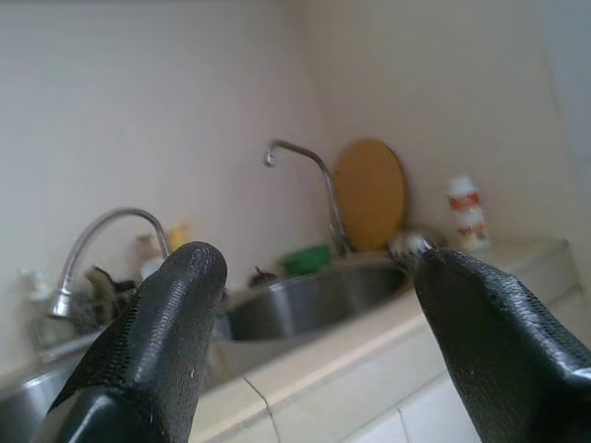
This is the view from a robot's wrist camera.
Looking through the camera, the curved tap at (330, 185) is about 0.95 meters away.
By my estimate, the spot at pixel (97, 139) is 0.85 meters from the camera.
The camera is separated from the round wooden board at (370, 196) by 0.89 meters.
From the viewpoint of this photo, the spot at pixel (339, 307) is 0.82 meters away.
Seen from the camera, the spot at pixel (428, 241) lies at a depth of 0.74 meters.
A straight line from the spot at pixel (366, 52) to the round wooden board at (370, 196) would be 0.33 meters long.
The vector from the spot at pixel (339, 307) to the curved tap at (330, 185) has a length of 0.31 meters.
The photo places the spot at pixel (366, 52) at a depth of 0.85 meters.
